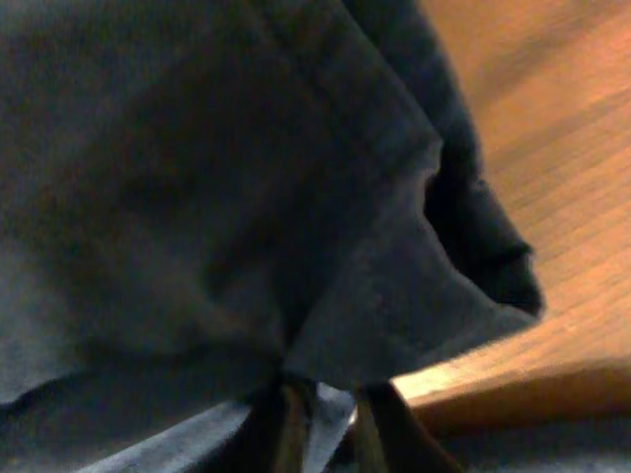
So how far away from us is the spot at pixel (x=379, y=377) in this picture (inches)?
3.2 in
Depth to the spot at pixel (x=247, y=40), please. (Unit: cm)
7.2 cm
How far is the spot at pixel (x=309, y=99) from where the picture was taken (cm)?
7.6 cm
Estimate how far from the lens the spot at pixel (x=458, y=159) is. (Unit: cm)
8.2 cm
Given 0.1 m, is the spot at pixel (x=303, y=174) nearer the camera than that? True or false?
true
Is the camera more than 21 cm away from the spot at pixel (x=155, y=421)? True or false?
false
